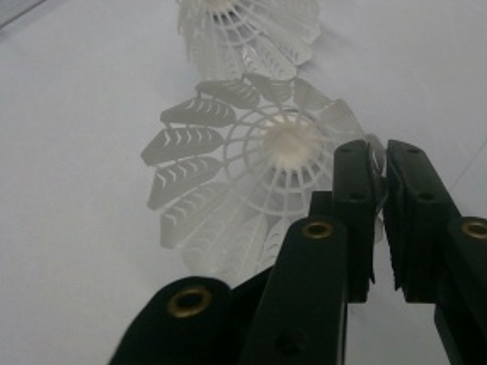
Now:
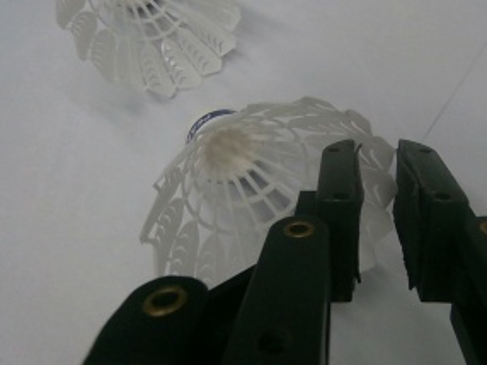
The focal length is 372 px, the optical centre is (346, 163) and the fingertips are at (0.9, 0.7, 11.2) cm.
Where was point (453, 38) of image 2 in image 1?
out of view
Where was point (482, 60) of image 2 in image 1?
out of view
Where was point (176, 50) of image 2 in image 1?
[254, 56]
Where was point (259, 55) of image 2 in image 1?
[330, 67]
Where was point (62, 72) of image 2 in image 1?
[163, 69]
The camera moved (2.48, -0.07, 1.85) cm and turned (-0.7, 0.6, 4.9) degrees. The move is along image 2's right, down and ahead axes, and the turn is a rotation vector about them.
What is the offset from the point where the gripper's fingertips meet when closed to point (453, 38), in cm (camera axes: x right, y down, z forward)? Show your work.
In image 1: out of view, so can't triangulate
Depth: about 16.9 cm
Right of the camera = (x - centre x) * depth / focal length = (453 - 346) * 16.9 / 372 = 4.9 cm
Down from the camera = (y - centre y) * depth / focal length = (38 - 163) * 16.9 / 372 = -5.7 cm
From the fingertips = (right, down, depth) - fingertips = (4.9, -5.7, 16.9) - (0.9, 0.7, 11.2) = (4.0, -6.4, 5.7) cm
Is that point where the fingertips would close? no
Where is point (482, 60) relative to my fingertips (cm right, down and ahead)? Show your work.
In image 1: out of view, so can't triangulate
Depth: about 16.3 cm
Right of the camera = (x - centre x) * depth / focal length = (482 - 346) * 16.3 / 372 = 6.0 cm
Down from the camera = (y - centre y) * depth / focal length = (60 - 163) * 16.3 / 372 = -4.5 cm
From the fingertips = (right, down, depth) - fingertips = (6.0, -4.5, 16.3) - (0.9, 0.7, 11.2) = (5.1, -5.2, 5.1) cm
Is that point where the fingertips would close? no
